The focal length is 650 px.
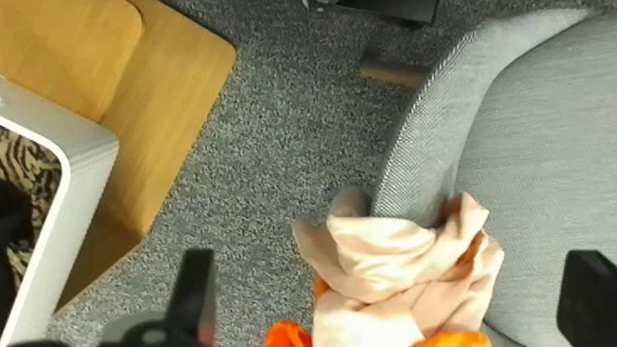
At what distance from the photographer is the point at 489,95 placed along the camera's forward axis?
0.817 metres

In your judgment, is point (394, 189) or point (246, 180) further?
point (246, 180)

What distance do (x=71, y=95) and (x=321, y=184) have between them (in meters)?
0.736

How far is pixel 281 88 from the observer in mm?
1298

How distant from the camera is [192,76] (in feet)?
4.184

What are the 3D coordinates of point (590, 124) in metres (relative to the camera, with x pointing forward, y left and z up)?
(0.811, -0.339, 0.059)

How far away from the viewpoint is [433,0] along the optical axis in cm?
118.5

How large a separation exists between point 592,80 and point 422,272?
0.431 meters

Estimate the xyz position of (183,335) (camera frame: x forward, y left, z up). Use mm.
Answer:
(114, 22, -29)

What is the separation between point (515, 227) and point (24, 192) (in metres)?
0.581

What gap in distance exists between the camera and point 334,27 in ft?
4.202

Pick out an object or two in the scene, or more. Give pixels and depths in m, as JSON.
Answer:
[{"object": "peach cloth", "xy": [402, 268], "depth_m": 0.496}]

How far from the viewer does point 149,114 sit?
4.215 ft

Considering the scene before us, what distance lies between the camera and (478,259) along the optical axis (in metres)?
0.571

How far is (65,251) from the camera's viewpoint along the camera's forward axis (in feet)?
1.851

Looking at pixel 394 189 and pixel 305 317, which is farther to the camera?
pixel 305 317

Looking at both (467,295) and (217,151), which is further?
(217,151)

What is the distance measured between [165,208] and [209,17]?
15.78 inches
